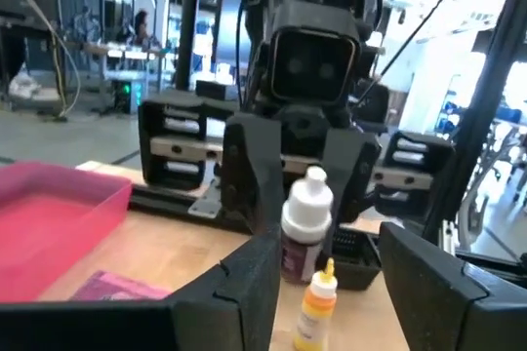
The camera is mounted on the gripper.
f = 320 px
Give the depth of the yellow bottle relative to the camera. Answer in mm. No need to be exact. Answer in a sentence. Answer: The camera sees the yellow bottle at a depth of 335 millimetres.
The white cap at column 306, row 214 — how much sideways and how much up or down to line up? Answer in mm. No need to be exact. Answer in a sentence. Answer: To face the white cap at column 306, row 214 head-on, the hand should translate 8 millimetres to the left and 6 millimetres up.
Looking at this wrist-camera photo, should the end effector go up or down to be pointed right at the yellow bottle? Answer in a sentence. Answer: Per the wrist feed, pointing the jaws at the yellow bottle needs a move down.
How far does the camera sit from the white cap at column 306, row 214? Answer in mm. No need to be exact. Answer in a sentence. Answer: Looking through the camera, the white cap at column 306, row 214 is about 109 millimetres away.
